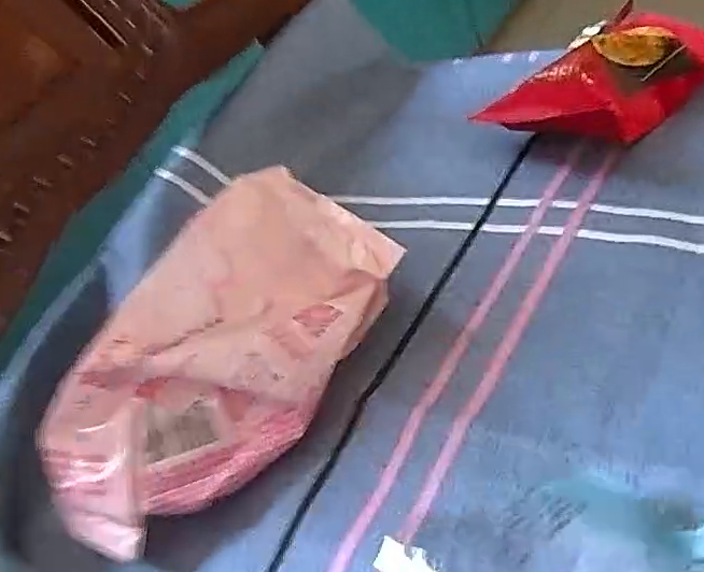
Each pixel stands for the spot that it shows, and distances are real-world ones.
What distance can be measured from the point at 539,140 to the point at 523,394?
0.12m

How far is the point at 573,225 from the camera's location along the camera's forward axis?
0.22 meters

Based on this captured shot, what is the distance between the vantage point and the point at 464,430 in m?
0.18

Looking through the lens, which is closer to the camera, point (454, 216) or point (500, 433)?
point (500, 433)

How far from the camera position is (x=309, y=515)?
7.07 inches

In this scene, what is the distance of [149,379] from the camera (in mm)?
189

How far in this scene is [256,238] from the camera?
0.709ft

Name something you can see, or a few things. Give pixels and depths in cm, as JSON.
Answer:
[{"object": "red snack bag", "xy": [614, 73], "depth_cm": 22.2}, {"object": "pink packet", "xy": [226, 347], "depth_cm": 18.9}]

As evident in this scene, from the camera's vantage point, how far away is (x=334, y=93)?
1.092 feet

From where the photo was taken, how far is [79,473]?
0.19 meters

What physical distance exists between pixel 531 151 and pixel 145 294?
15.4 centimetres

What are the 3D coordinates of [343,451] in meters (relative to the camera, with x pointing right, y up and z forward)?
(-0.003, -0.048, 0.191)

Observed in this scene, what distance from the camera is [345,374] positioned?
21.2 cm

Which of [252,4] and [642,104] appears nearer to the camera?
[642,104]

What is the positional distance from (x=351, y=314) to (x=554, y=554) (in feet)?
0.30

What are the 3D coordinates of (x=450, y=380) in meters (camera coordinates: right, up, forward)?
(0.029, -0.028, 0.192)

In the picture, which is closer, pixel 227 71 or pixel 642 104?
pixel 642 104

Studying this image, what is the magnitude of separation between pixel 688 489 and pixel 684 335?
48mm
